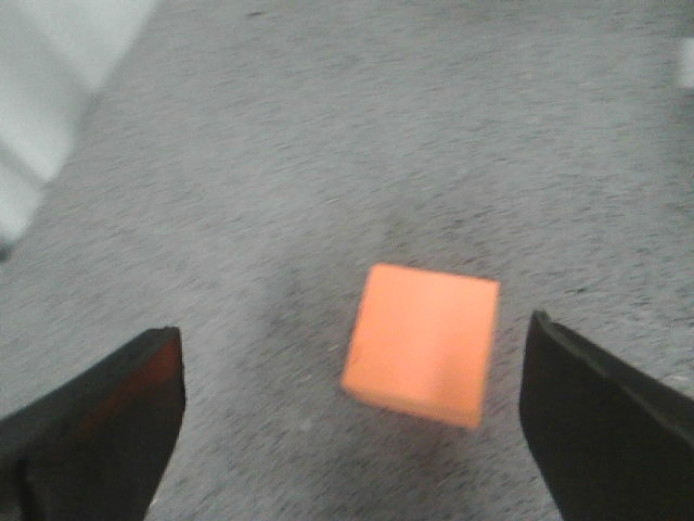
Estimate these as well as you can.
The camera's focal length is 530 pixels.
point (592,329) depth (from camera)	284 mm
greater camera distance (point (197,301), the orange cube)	point (197,301)
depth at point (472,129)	356 mm
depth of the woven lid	not in view
